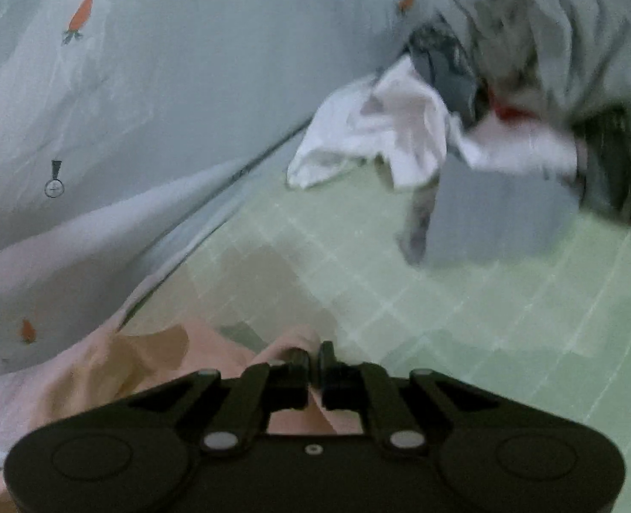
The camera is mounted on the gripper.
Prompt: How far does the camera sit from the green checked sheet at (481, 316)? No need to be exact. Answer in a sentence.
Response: The range from the camera to the green checked sheet at (481, 316) is 22 cm.

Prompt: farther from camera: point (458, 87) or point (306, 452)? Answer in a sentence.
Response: Comparing point (458, 87) with point (306, 452), the object at greater depth is point (458, 87).

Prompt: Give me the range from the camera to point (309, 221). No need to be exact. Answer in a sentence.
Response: From the lens, point (309, 221) is about 38 cm away.

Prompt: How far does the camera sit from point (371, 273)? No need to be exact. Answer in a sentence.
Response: The distance from the camera to point (371, 273) is 29 cm.

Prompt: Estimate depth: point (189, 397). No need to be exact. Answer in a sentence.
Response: From the lens, point (189, 397) is about 7 cm away.

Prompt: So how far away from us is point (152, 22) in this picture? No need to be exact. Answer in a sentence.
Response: The camera sees point (152, 22) at a depth of 28 cm.

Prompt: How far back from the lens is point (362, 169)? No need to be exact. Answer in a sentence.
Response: From the viewpoint of this photo, point (362, 169) is 40 cm away.

